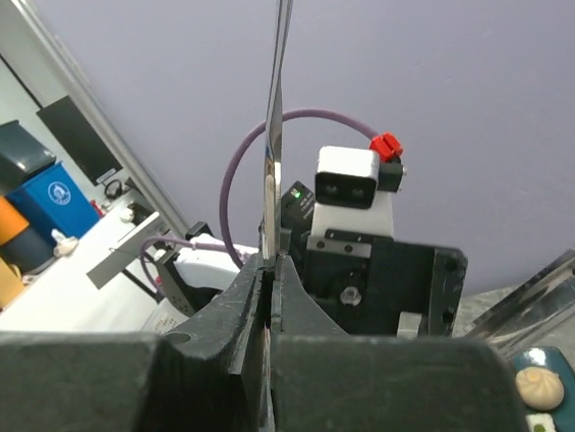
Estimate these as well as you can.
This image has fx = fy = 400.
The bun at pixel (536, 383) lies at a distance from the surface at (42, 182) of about 107in.
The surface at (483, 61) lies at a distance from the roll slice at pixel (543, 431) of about 21in.
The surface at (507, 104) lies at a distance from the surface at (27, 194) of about 101in.
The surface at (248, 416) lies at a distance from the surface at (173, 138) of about 31in.
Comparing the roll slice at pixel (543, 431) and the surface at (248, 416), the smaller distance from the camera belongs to the surface at (248, 416).
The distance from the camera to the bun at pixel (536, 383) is 22in.
